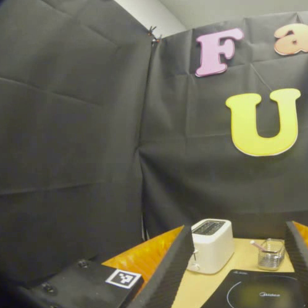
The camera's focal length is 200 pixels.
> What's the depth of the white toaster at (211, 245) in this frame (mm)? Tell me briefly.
Maybe 545 mm.
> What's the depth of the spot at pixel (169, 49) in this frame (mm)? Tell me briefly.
Maybe 1167 mm.
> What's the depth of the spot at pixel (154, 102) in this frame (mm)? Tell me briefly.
Maybe 1153 mm.
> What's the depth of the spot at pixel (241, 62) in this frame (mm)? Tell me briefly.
Maybe 845 mm.
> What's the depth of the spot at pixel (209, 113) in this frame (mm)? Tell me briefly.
Maybe 939 mm.
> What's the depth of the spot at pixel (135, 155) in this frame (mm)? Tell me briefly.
Maybe 1124 mm.
